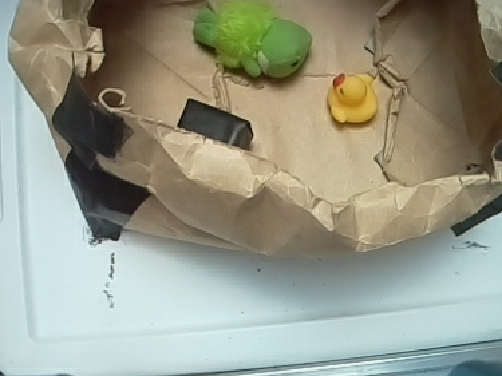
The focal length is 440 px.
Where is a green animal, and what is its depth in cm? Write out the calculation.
Position in the image: (249, 39)
Endpoints: (236, 67), (267, 4)
Apparent span = sqrt((267 - 236)^2 + (67 - 4)^2) = 70 px
Actual span ≈ 4.6 cm
Depth = focal length * actual span / apparent span = 440 * 4.6 / 70 = 28.9 cm
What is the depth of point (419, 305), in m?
0.31
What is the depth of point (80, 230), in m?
0.32
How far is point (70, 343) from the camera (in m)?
0.31
